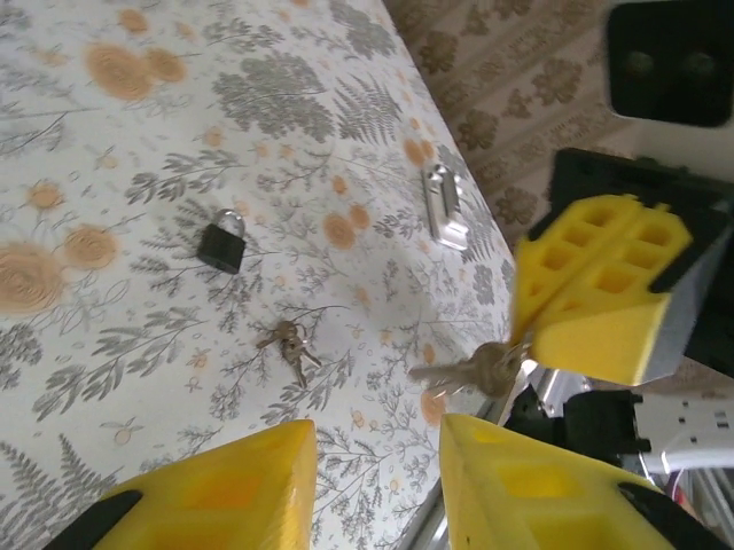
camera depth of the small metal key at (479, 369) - 15.1 cm
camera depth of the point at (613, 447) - 42.2 cm
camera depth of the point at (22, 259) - 24.7 cm
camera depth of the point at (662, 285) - 12.6 cm
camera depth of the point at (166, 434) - 27.1 cm
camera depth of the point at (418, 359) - 46.6 cm
